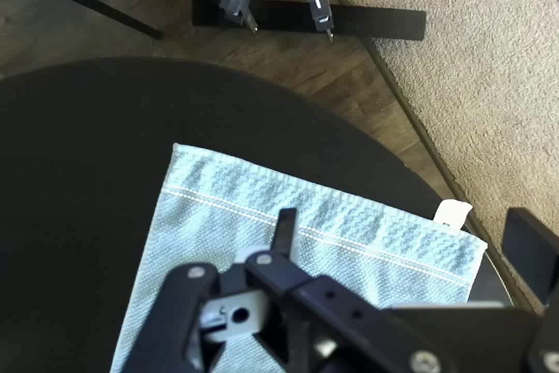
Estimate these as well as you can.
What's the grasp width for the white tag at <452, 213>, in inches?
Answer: I'd put it at 1.5 in.
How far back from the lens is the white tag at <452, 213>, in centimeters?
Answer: The depth is 46.5 cm.
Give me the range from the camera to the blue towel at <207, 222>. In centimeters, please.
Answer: It's about 47.2 cm away.
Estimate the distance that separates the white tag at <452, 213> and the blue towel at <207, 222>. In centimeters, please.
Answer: Close to 30.2 cm.
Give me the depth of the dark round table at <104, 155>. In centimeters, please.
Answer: Roughly 46.5 cm from the viewpoint.
